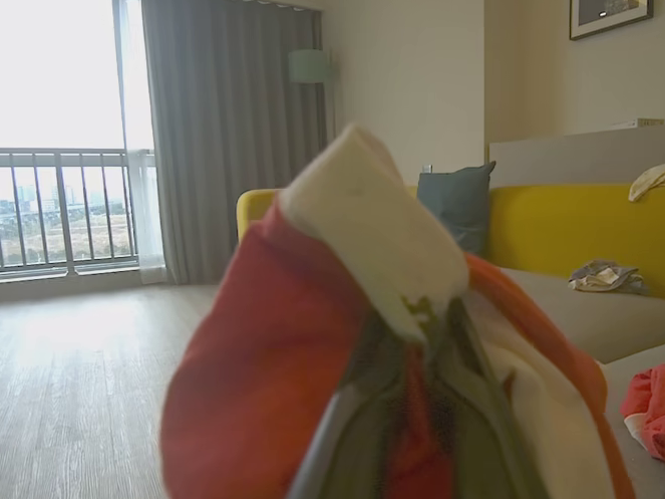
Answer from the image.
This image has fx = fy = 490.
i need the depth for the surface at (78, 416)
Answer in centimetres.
159.5 cm
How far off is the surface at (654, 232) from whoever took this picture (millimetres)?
1223 mm
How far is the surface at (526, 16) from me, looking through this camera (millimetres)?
2285 mm
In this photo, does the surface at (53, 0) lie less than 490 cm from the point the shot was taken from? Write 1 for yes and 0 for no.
1
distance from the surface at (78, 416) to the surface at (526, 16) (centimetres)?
245.5 cm
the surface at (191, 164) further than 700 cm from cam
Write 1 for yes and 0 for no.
0
